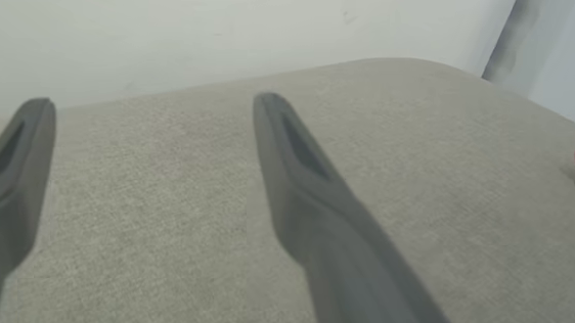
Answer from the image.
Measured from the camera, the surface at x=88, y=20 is 47.8cm away.
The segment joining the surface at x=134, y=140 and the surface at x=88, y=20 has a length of 23.4cm.
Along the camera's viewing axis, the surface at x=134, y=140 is 31.6cm out.
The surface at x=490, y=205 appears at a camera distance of 34.5cm.
